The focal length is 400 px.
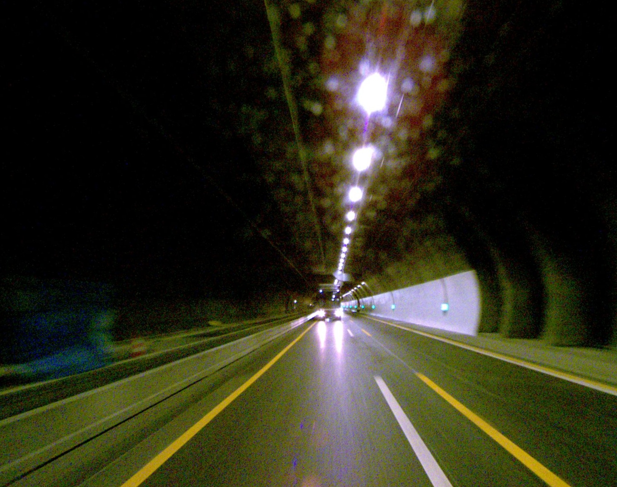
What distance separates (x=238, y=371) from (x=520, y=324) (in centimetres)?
1041

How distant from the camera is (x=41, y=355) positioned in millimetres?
9066

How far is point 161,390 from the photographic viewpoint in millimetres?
6627

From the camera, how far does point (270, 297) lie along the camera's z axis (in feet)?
209

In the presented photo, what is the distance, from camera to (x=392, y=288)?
139 feet

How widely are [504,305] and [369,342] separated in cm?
630

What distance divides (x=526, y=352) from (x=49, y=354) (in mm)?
12778

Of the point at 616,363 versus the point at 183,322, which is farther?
the point at 183,322

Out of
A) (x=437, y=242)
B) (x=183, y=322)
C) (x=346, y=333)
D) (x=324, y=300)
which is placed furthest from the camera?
(x=324, y=300)

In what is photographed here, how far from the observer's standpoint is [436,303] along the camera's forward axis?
81.9 ft

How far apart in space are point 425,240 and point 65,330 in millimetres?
16954

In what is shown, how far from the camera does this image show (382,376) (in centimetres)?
877

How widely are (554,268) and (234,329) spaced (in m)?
23.4

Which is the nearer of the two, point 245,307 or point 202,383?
point 202,383

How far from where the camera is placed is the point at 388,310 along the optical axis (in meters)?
46.7

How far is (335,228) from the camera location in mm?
32832

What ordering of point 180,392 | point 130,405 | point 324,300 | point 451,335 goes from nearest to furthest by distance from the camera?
point 130,405, point 180,392, point 451,335, point 324,300

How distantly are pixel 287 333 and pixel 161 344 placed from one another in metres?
7.33

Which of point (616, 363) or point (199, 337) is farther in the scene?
point (199, 337)

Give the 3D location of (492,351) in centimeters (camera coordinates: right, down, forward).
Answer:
(578, 335, 1182)

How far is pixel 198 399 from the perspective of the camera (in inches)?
282

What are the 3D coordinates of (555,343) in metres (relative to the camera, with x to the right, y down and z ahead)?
(7.21, 2.85, 10.91)

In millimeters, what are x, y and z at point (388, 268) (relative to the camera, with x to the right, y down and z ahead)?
(7507, 2302, 37049)
